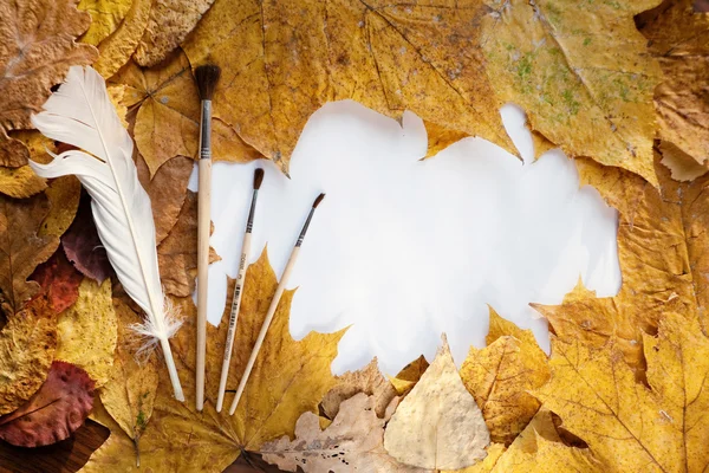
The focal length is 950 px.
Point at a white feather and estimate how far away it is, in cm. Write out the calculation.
Position in the image: (110, 189)
Edge pixels: (70, 69), (179, 397)
Size in pixels = √((179 − 70)² + (397 − 69)²) = 346 px
True size ≈ 19.3 cm
Distance from the camera = focal length × true size ÷ size in pixels = 950 × 19.3 ÷ 346 = 53.0 cm
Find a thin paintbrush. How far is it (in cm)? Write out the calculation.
Position in the image: (202, 215)
Edge pixels: (200, 409), (207, 64)
Size in pixels = √((207 − 200)² + (409 − 64)²) = 345 px
True size ≈ 19.7 cm
Distance from the camera = focal length × true size ÷ size in pixels = 950 × 19.7 ÷ 345 = 54.2 cm
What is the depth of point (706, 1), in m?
0.565
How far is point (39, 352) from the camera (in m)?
0.526
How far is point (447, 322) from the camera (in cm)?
57.4
